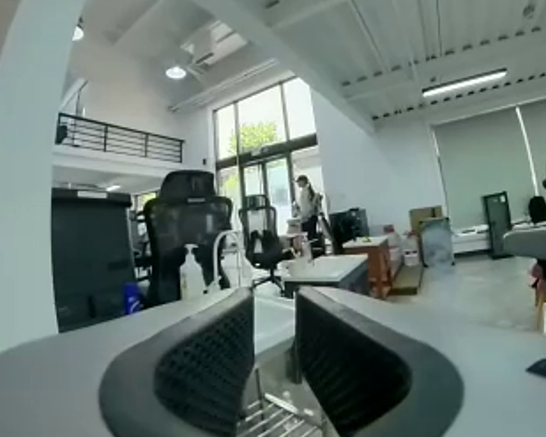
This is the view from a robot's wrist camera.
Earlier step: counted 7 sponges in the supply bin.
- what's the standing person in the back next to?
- The person is next to the tall windows.
- Is the spot at x=318, y=275 or is the spot at x=267, y=402 the farther one from the camera?
- The spot at x=318, y=275.
- Let me know the depth of the spot at x=205, y=117. (Unit: cm)
- 757 cm.
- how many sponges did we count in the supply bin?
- 7 sponges
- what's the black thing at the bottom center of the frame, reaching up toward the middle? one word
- Gripper
- Between the spot at x=375, y=2 and the spot at x=509, y=108, how far is it in cm?
- 427 cm.
- Give the 3D distance separating the spot at x=318, y=275 and the spot at x=416, y=130. (Unit: cm)
- 448 cm.
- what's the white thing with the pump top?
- It's a pump dispenser bottle.
